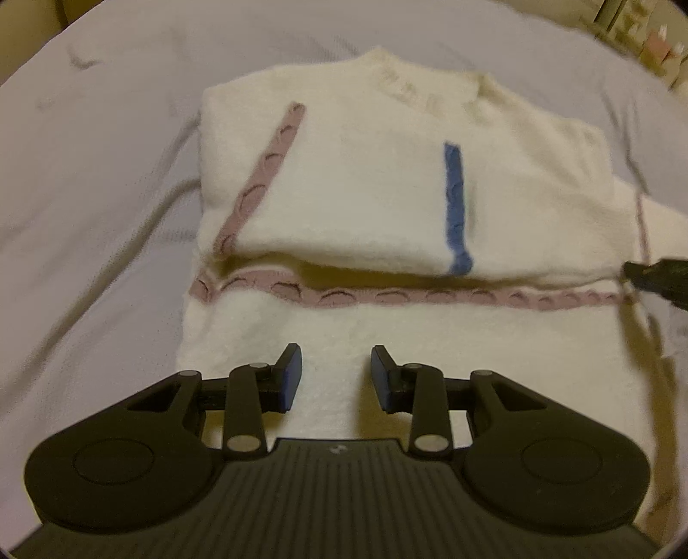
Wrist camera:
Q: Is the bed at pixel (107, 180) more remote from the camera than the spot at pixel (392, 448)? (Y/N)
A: Y
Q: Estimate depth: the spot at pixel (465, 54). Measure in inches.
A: Approx. 14.8 inches
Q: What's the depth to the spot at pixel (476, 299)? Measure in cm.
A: Approx. 20.0 centimeters
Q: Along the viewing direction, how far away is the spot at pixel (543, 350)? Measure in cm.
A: Approx. 18.8 centimeters
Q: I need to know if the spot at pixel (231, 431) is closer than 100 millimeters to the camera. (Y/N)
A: Y
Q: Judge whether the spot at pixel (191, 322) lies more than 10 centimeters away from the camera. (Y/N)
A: Y
